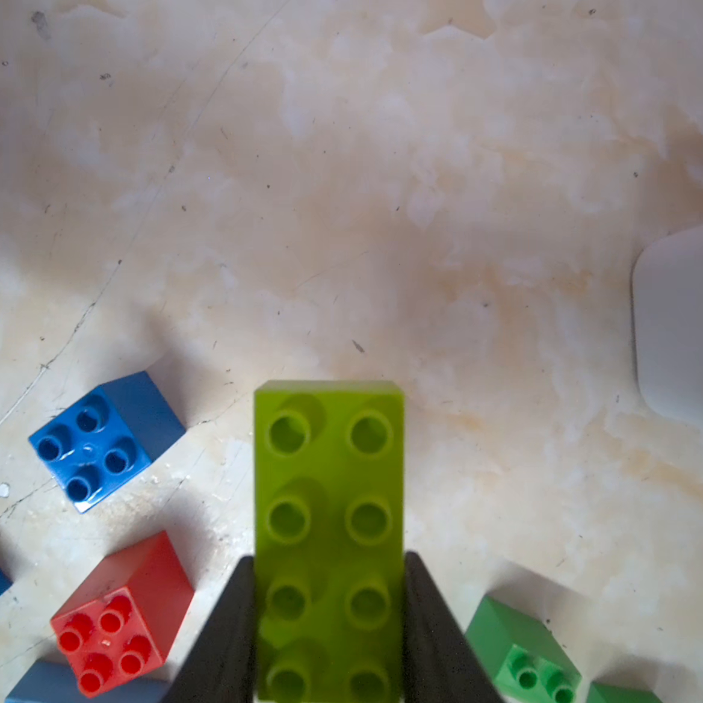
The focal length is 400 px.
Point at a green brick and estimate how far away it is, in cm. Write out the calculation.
Position in the image: (329, 427)
Edges: (256, 544), (402, 544)
Apparent size = 402 − 256 = 146 px
Actual size ≈ 2.9 cm
Distance from the camera = focal length × actual size ÷ apparent size = 400 × 2.9 ÷ 146 = 7.9 cm
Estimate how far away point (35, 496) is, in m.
0.181
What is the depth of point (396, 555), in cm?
8.0
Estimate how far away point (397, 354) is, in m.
0.178
